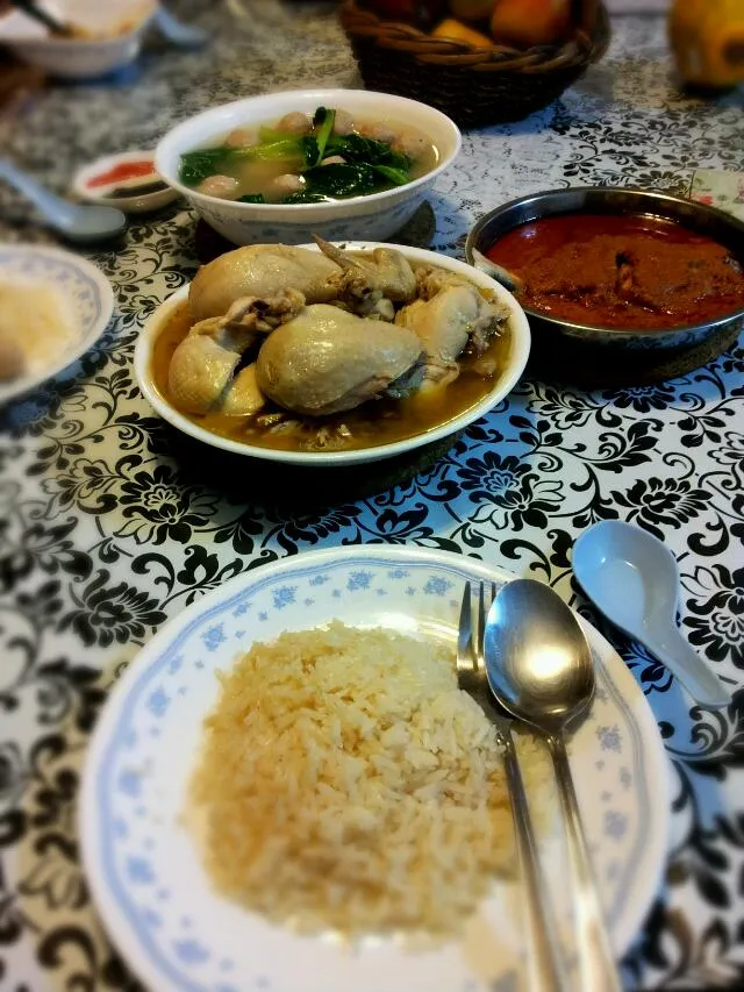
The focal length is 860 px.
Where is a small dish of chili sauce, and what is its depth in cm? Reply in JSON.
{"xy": [124, 183], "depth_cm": 54.5}
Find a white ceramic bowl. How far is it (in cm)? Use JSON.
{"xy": [358, 454], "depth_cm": 46.8}
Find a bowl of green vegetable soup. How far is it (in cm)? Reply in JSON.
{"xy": [308, 164], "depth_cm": 69.2}
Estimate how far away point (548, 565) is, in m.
0.48
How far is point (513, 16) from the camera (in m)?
0.77
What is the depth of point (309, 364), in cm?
47.8
